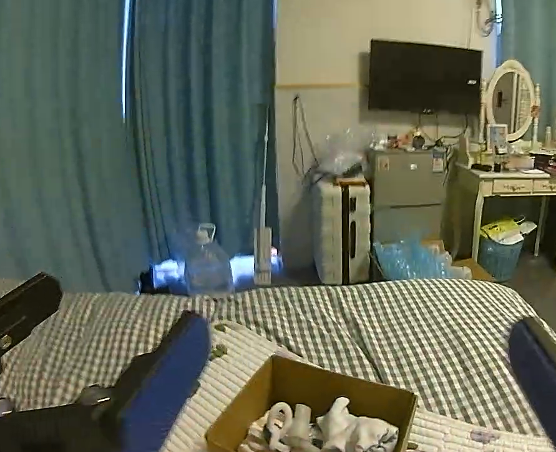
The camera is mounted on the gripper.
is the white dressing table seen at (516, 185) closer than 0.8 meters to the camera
No.
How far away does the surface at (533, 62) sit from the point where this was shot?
About 1.94 meters.
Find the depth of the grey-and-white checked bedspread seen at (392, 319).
About 0.75 meters.
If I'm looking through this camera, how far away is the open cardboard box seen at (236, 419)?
About 0.47 meters.
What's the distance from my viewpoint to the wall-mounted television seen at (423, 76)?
About 2.05 meters.
